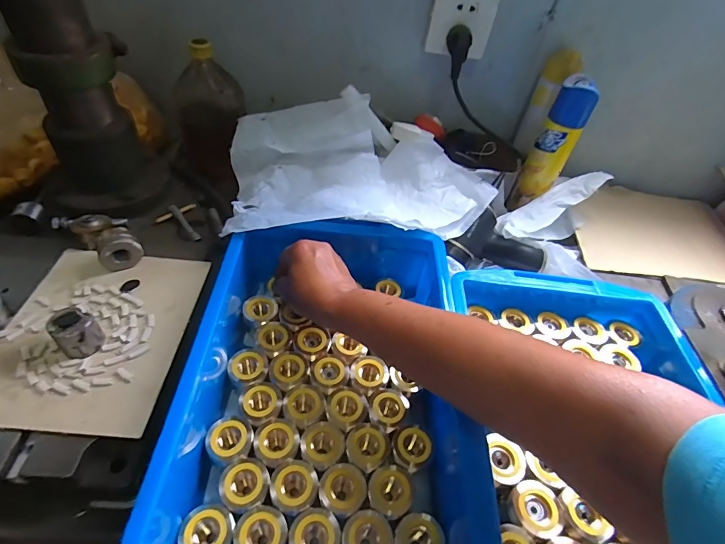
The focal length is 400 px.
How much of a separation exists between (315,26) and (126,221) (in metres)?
0.383

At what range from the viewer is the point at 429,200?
1.834 ft

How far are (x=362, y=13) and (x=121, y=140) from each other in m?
0.365

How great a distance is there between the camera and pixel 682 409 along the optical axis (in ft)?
0.682

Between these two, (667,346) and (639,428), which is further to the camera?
(667,346)

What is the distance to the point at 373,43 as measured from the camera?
1.946 feet

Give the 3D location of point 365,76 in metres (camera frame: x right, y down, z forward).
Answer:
(0.005, -0.306, 0.628)

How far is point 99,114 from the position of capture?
44.8 centimetres

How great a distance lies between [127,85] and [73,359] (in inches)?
15.70

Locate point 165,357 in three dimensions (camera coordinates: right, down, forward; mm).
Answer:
(-182, 79, 372)

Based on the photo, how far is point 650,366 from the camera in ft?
1.466

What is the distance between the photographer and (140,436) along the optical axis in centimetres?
32.8

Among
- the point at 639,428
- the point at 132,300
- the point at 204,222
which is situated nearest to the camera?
the point at 639,428

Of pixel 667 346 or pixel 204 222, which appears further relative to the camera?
pixel 204 222

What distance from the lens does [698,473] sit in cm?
18.5

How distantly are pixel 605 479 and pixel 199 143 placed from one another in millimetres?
650

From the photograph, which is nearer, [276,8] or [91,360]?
[91,360]

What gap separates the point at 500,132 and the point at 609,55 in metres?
0.279

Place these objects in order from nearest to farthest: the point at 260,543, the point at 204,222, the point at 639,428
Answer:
the point at 639,428 < the point at 260,543 < the point at 204,222

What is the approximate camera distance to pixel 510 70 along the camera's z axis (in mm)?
614

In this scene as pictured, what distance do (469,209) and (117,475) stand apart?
0.476 meters

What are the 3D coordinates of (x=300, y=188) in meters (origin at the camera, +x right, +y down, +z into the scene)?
(-0.085, -0.113, 0.548)

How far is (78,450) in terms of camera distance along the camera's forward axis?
0.317 metres
